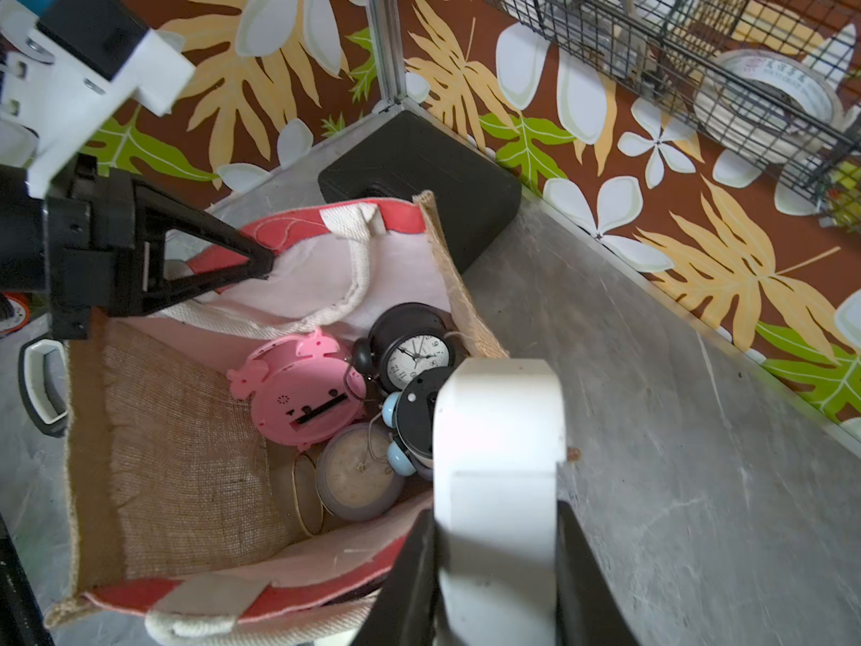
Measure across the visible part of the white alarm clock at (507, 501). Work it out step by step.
True span ≈ 2.7 cm
Edge pixels: (433, 501), (557, 501)
Span in the image = 557 - 433 = 124 px
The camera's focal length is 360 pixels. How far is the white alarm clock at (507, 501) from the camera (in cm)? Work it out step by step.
Depth = focal length * true span / span in the image = 360 * 2.7 / 124 = 7.8 cm
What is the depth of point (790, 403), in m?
0.465
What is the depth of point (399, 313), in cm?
37.6
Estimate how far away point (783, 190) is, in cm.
36.5
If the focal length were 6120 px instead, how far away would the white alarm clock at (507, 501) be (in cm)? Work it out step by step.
Depth = focal length * true span / span in the image = 6120 * 2.7 / 124 = 133.3 cm
